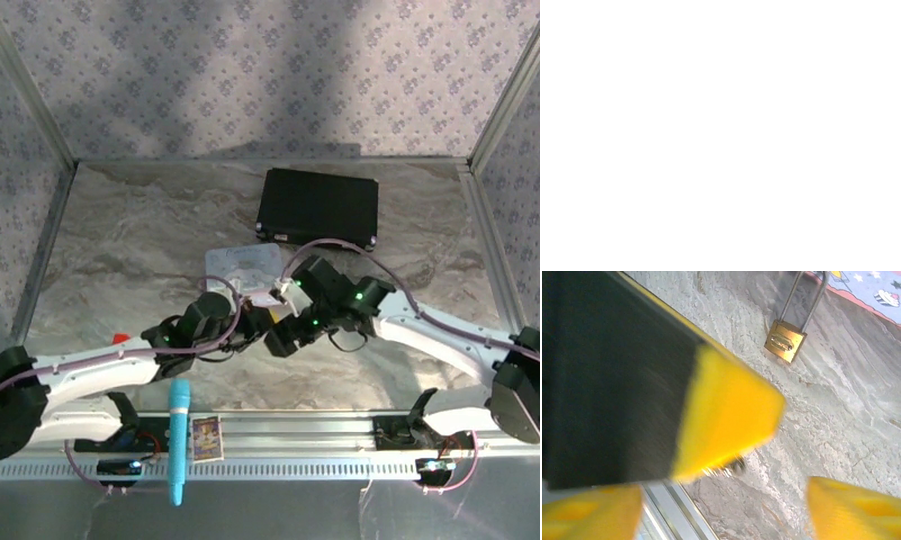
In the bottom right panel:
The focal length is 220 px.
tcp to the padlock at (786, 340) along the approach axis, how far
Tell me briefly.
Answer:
Around 0.117 meters to go.
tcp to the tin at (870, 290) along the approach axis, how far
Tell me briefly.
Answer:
Around 0.096 meters to go.
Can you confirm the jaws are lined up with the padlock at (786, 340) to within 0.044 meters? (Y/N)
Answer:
N
